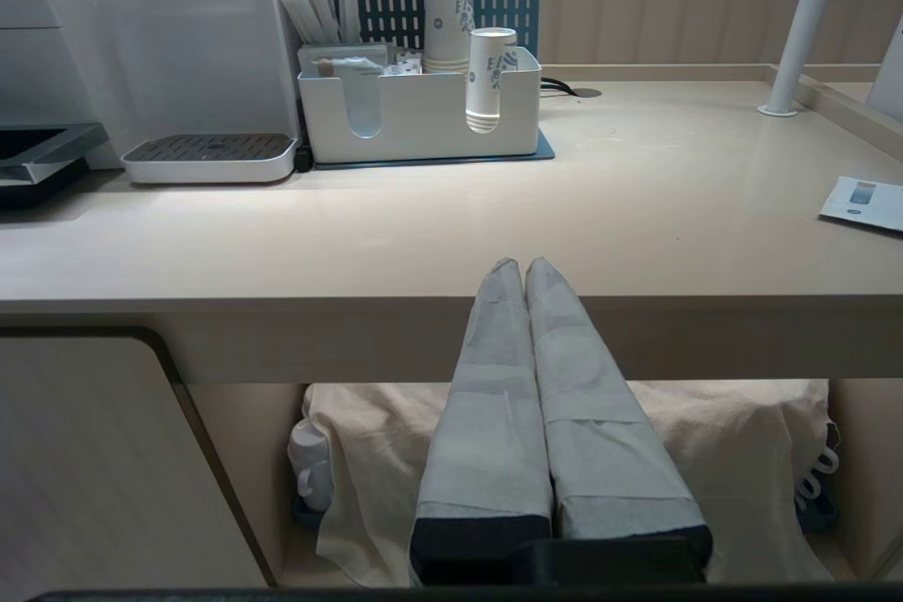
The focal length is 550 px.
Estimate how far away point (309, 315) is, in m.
0.450
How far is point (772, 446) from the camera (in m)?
0.710
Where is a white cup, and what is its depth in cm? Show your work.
Position in the image: (447, 53)
Opposite edges: (424, 31), (471, 31)
Size in pixels = 471 - 424 = 47 px
Real size: about 5.8 cm
Distance = focal length * real size / size in pixels = 550 * 5.8 / 47 = 67.9 cm
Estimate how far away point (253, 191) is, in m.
0.612
